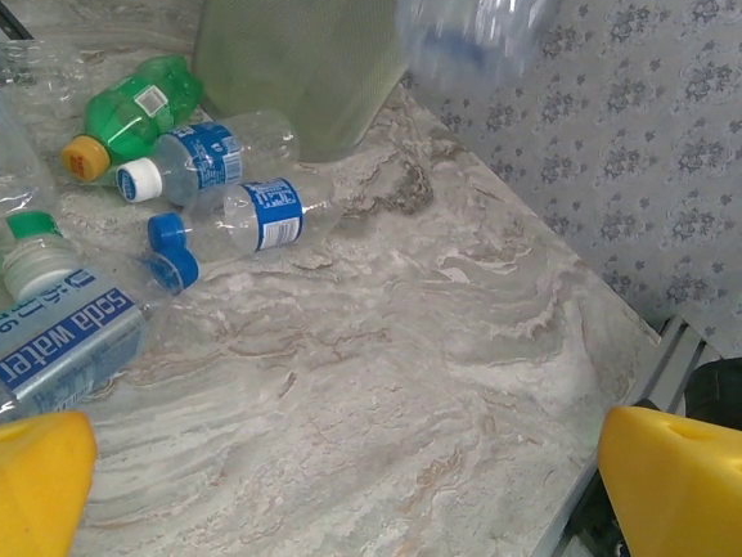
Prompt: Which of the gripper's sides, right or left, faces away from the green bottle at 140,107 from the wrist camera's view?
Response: right

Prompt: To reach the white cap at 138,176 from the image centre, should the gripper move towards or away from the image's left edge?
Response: towards

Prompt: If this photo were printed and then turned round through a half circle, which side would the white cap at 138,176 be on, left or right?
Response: right

